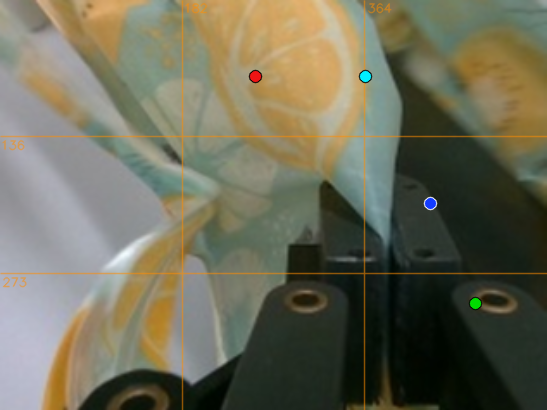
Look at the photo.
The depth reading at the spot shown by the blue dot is 94 millimeters.
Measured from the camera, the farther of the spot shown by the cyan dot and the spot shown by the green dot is the spot shown by the cyan dot.
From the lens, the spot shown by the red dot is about 106 millimeters away.
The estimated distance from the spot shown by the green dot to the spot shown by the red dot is 61 millimeters.
